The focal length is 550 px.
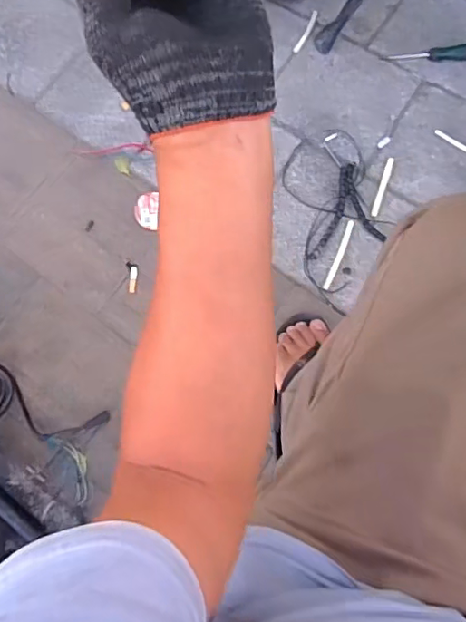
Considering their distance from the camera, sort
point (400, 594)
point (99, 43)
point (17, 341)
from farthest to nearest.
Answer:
point (17, 341) > point (400, 594) > point (99, 43)

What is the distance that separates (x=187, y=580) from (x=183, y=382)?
0.323 ft

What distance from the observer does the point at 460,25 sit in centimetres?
105.9

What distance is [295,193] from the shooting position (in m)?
1.004

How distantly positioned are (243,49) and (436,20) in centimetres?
99.6

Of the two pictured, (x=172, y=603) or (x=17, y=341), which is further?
(x=17, y=341)

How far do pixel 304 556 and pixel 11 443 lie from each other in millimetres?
610

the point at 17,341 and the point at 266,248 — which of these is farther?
the point at 17,341

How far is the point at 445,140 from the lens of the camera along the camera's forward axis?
1024 millimetres

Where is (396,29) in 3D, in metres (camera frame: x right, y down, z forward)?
(0.339, -0.580, 1.064)

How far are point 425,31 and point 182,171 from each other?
99.8 cm

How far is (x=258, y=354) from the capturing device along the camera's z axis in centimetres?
36.0

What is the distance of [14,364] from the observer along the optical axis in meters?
0.935

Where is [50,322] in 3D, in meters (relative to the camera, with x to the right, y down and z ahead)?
(-0.317, 0.015, 0.951)

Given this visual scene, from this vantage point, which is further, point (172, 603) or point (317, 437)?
point (317, 437)

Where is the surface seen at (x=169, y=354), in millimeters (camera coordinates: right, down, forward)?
(-40, 24, 343)

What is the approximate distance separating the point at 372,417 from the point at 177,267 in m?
0.228

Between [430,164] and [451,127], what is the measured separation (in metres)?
0.094

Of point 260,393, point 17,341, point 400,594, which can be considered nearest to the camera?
point 260,393

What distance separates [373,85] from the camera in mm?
1043

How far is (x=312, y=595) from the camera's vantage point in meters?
0.431

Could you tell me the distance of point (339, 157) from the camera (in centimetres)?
100.8

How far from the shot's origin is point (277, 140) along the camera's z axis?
102.0 cm
